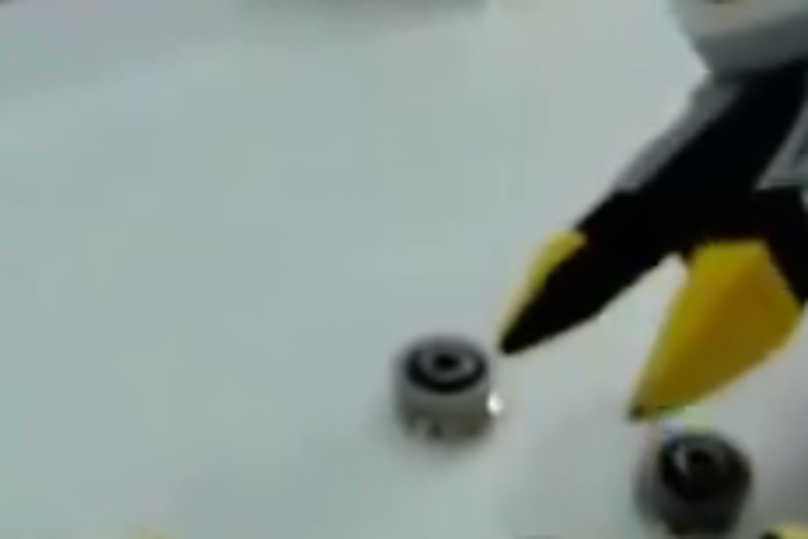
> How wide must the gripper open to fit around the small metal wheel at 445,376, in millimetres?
37 millimetres.
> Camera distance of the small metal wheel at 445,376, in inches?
10.8 inches.
